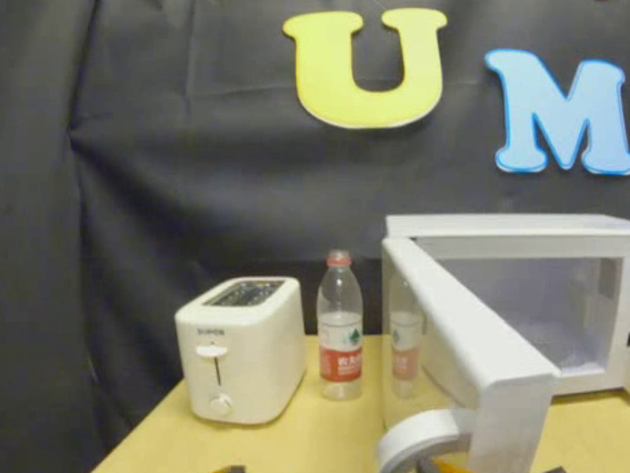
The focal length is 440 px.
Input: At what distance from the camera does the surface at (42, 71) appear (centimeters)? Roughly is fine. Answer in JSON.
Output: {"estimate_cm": 71}
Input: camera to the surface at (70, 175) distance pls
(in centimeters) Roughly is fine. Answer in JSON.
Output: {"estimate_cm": 81}
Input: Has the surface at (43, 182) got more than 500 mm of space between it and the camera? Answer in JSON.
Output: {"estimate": true}
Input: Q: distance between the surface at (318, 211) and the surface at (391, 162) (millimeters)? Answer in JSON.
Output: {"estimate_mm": 189}
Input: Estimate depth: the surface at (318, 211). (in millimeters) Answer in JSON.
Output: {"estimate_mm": 858}
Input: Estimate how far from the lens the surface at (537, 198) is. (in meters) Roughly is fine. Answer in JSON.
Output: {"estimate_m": 0.83}
